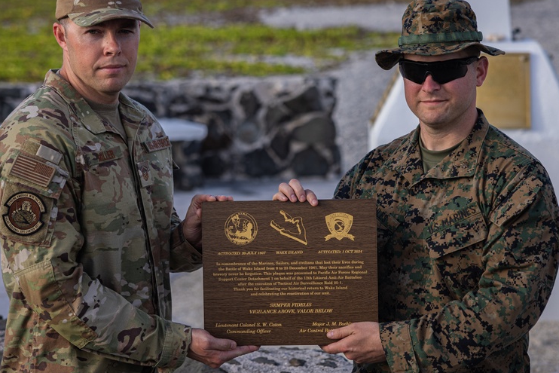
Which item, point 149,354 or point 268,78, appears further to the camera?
point 268,78

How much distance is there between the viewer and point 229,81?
9.10m

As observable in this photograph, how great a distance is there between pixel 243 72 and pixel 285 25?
5.55m

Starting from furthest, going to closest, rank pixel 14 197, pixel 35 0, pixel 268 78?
1. pixel 35 0
2. pixel 268 78
3. pixel 14 197

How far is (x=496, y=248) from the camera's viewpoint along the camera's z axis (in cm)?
223

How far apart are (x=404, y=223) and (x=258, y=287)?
0.45m

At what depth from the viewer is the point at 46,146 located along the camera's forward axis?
7.10ft

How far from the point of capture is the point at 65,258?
7.09 feet

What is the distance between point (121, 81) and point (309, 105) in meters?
6.71

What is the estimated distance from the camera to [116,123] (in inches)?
95.4

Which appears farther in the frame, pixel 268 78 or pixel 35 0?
pixel 35 0

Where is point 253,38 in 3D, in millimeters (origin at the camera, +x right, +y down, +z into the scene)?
(-420, -2397, 14041)

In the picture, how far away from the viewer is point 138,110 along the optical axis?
252 centimetres

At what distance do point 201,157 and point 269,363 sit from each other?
19.6 ft

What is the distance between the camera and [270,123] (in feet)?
29.6

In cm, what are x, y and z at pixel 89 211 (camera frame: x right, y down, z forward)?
(-49, 6, 225)

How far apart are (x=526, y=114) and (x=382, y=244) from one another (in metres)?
3.18

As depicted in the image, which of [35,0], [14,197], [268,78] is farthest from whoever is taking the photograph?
[35,0]

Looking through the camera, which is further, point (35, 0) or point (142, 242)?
point (35, 0)

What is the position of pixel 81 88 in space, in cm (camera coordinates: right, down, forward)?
(-54, -27, 237)

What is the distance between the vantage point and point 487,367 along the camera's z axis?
2.32 metres

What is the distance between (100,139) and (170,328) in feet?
1.77

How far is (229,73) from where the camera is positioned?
10599 millimetres
